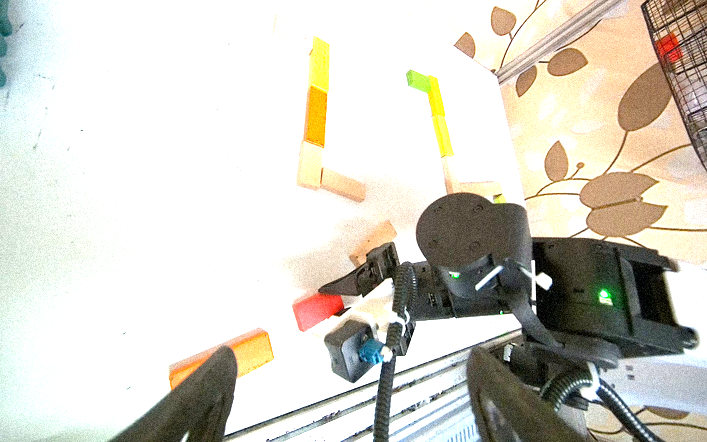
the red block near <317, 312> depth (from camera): 0.300m
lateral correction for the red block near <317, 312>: 0.041m to the left
